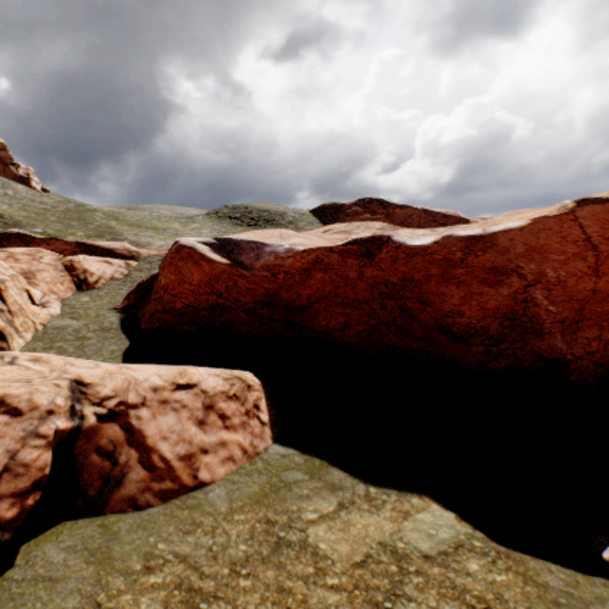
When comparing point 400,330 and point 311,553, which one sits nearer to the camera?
point 311,553

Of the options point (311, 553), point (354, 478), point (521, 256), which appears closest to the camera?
point (311, 553)

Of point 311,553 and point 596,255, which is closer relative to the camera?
point 311,553

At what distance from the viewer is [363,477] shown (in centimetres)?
1611

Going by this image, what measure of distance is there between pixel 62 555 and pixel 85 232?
45.2 metres

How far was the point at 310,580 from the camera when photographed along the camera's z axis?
39.4 ft

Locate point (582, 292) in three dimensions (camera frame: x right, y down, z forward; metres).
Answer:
(11.90, -0.64, 21.86)

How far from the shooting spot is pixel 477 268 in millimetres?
21263

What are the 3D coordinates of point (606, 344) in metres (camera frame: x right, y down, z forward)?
(13.51, 1.68, 23.16)

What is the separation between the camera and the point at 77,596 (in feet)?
33.9

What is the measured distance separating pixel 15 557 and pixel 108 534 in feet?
7.34

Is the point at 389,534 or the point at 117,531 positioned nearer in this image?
the point at 117,531

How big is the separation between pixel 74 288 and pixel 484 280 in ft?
89.4

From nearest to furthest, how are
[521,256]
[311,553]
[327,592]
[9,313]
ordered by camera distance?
[327,592], [311,553], [521,256], [9,313]

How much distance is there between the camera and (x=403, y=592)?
12.1 meters

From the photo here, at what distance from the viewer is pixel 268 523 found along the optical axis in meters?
13.6

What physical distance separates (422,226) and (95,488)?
61.6 metres

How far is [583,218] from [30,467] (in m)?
22.8

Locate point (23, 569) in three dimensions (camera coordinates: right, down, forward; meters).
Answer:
(-6.61, 6.19, 10.59)

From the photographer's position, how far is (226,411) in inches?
667

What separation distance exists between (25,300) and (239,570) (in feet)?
69.2

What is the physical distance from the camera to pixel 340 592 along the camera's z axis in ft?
38.9

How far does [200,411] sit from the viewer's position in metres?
16.3
